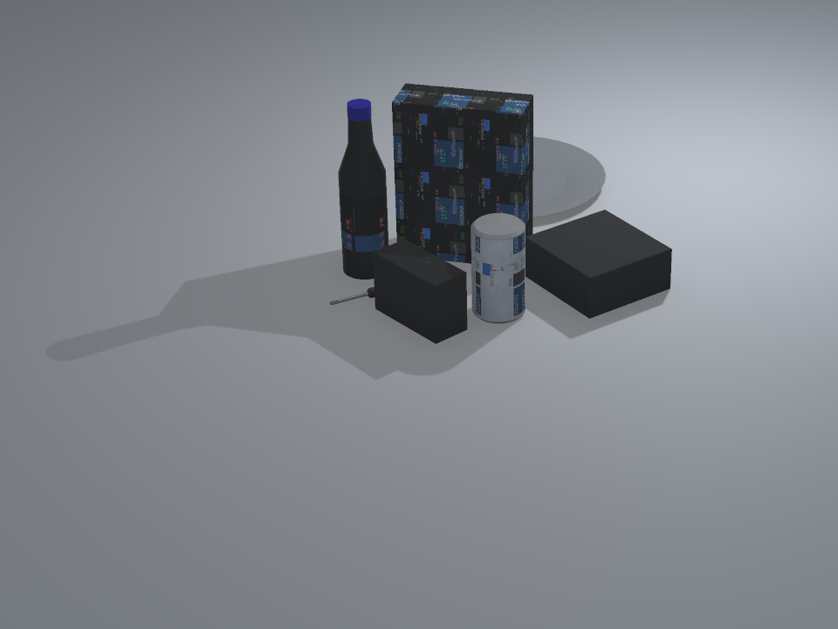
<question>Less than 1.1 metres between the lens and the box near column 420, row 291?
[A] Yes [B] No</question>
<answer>B</answer>
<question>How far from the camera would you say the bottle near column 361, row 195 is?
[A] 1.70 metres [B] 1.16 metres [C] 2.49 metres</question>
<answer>C</answer>
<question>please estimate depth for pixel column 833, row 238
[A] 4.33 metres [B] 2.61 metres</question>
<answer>B</answer>
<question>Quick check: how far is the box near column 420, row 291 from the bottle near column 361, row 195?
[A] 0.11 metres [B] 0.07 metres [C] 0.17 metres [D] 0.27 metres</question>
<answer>C</answer>
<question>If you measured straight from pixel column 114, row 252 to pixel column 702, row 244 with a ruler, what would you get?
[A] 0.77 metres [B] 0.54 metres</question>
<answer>A</answer>
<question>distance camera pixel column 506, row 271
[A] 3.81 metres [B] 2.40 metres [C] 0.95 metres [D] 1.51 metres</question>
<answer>B</answer>
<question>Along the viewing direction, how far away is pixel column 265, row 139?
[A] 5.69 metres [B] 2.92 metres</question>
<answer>B</answer>
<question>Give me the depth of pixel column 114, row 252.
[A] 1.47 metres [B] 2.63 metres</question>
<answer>B</answer>
